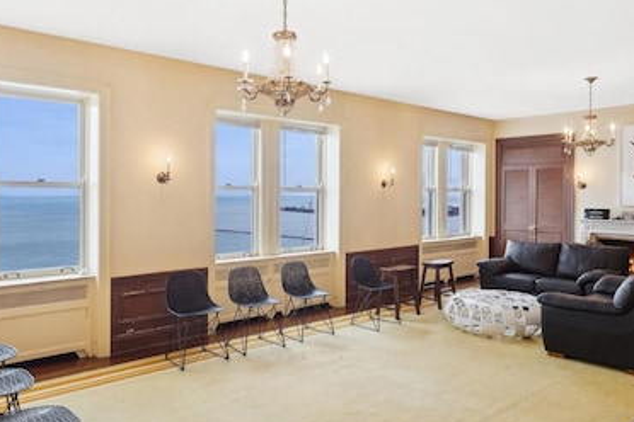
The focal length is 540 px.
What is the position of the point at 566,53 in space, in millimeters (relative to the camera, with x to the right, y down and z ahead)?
(2472, -1558, 5414)

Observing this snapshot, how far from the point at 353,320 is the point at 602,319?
2.70 m

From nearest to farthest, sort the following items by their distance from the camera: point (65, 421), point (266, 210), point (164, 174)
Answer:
point (65, 421) → point (164, 174) → point (266, 210)

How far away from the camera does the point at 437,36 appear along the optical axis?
487 centimetres

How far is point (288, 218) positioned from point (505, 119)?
486 cm

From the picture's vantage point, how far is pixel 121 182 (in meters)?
5.20

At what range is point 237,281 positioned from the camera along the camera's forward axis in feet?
18.3

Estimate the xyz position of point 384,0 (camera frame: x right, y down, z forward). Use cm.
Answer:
(49, -154, 400)

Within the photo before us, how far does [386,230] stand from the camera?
7.82 metres

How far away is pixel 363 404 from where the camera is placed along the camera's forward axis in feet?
12.9

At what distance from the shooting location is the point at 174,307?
5.04m

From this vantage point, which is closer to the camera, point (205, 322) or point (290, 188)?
point (205, 322)

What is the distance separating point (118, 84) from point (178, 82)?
0.64 m

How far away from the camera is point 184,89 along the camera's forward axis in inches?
222

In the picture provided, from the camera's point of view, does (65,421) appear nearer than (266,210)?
Yes

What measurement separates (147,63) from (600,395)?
16.2 ft

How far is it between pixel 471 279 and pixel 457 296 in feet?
10.9

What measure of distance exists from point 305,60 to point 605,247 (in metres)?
4.61

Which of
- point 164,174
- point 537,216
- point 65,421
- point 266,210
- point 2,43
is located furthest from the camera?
point 537,216

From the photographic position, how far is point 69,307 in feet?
16.2

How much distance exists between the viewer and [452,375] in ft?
14.9

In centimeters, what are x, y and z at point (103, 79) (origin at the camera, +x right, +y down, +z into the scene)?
(-199, -123, 507)
